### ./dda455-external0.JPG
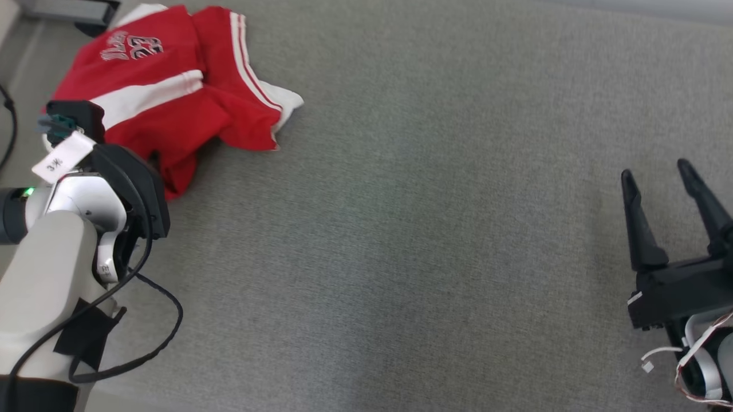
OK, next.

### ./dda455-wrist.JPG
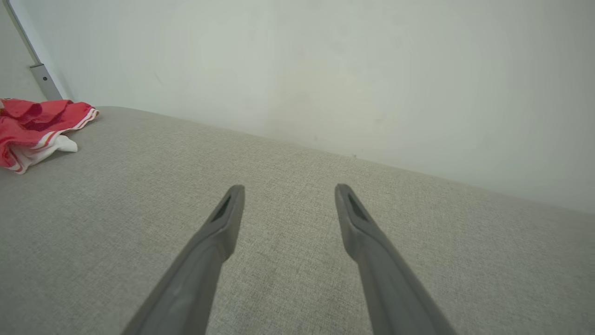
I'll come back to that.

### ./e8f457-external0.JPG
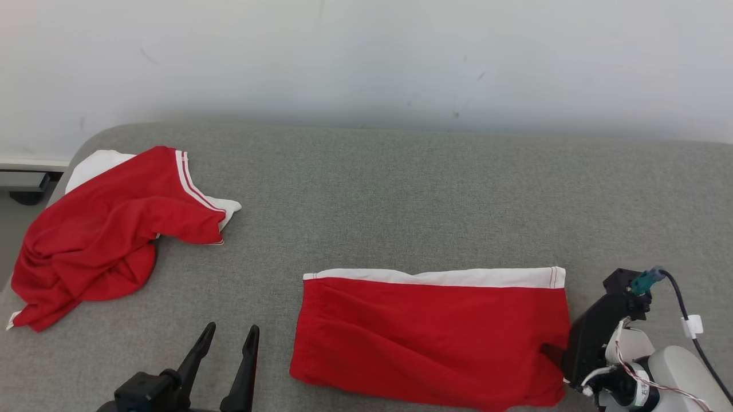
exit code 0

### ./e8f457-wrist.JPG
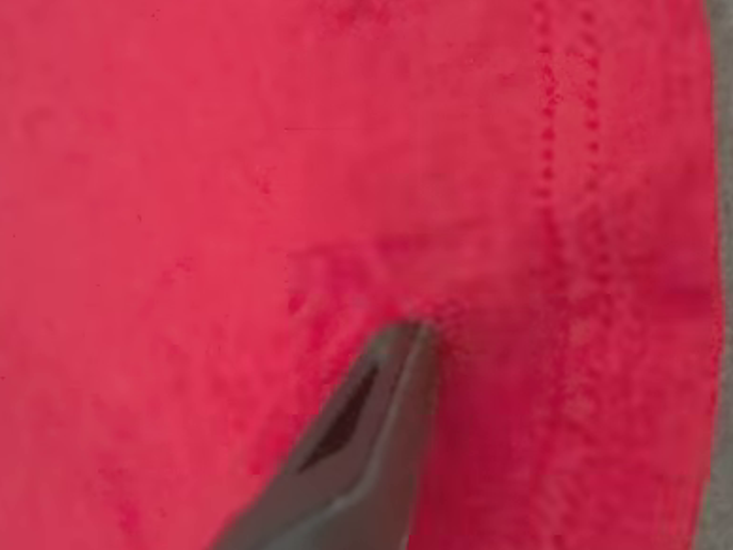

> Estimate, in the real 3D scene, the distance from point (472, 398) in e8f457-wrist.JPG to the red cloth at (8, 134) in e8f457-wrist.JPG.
I get 0.063 m.
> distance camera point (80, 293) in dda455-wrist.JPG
Depth: 0.146 m.
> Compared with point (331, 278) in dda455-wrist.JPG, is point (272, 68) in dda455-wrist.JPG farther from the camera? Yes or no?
Yes
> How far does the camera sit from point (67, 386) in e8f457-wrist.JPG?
It's about 0.124 m away.
